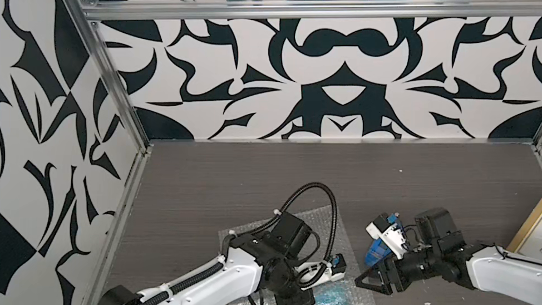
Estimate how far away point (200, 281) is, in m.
0.53
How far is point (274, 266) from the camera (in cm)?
63.3
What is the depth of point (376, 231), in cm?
82.6
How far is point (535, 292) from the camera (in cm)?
55.6
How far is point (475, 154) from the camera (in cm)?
124.5
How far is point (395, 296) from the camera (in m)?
0.94
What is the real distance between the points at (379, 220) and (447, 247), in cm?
14.0
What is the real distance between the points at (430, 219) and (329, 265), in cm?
19.9
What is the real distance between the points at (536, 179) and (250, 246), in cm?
90.5
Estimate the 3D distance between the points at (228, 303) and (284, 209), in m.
0.21
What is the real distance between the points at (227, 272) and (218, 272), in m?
0.01
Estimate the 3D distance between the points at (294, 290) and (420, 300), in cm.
31.9
